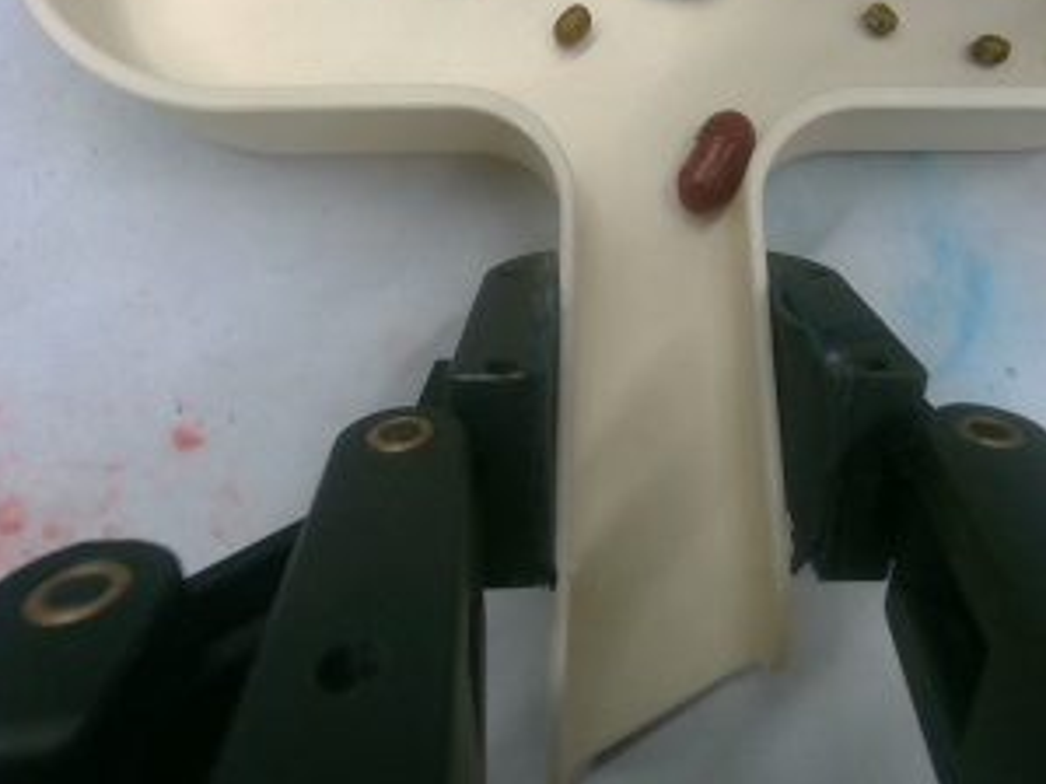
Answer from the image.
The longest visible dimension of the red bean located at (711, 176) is 1.4 cm.
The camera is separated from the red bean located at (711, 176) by 10.1 cm.
